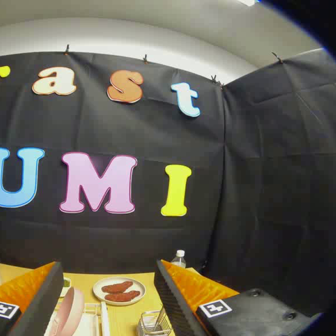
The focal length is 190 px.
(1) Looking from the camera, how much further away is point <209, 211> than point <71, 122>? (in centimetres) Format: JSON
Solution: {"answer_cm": 28.3}
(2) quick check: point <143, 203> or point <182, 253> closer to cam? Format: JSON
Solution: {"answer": "point <182, 253>"}
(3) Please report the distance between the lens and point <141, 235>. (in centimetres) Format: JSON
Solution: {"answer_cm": 84.6}
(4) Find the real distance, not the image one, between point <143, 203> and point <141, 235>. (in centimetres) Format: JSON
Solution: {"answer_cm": 17.7}
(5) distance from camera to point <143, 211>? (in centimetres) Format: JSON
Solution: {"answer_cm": 86.9}
